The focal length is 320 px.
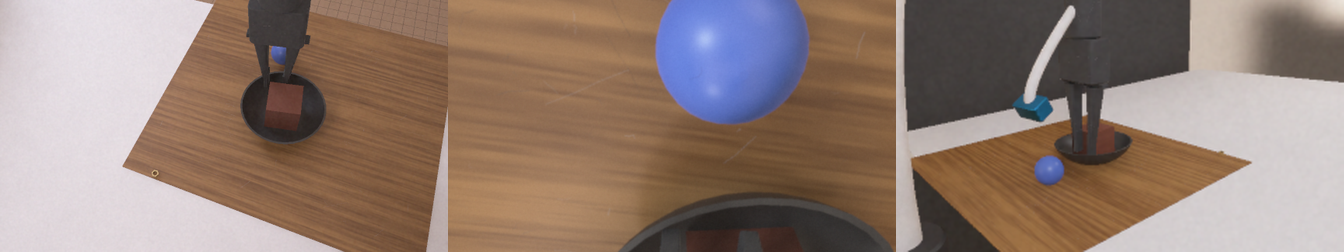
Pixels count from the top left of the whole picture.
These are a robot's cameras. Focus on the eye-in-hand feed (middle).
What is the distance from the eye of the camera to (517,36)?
112mm

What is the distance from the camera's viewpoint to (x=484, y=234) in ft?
0.514

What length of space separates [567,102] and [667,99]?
0.038 meters

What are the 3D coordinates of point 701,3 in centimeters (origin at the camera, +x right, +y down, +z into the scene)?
(0.7, -2.9, 7.4)

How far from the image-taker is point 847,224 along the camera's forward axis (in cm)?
12.1

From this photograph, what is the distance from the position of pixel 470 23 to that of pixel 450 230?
104 millimetres

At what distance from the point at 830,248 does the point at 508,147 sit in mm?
152

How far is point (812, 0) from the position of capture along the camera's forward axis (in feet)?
0.345

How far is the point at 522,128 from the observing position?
0.129m

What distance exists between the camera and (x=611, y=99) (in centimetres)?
12.3

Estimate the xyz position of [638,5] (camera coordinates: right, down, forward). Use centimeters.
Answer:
(-1.1, -4.0, 10.7)

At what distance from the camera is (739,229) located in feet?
0.484

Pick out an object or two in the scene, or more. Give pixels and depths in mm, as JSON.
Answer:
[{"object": "bowl", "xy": [818, 234], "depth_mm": 144}, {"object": "ball", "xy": [732, 46], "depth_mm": 71}]

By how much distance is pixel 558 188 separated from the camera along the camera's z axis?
5.63 inches

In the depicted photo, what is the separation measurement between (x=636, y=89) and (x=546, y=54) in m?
0.034
